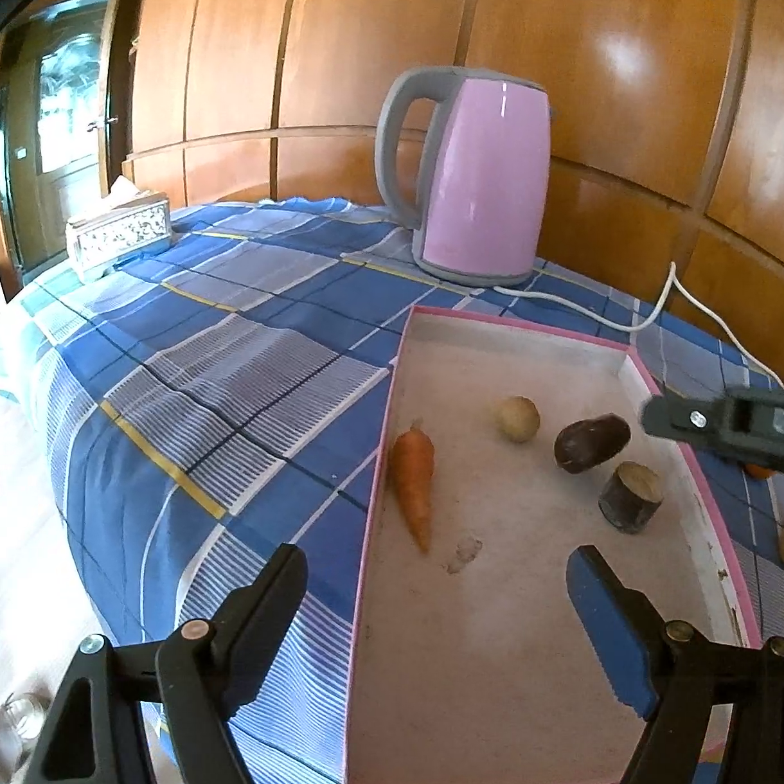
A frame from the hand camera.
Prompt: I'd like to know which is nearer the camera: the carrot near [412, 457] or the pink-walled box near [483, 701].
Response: It's the pink-walled box.

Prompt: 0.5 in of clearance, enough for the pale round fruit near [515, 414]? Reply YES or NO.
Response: NO

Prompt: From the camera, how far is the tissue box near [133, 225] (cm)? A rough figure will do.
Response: Maybe 39 cm.

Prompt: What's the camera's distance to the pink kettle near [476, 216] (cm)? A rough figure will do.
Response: It's roughly 36 cm from the lens.

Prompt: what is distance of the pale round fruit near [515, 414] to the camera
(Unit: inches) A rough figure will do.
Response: Roughly 9 in.

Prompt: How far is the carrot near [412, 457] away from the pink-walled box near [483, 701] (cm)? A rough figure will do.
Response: It comes to 12 cm.

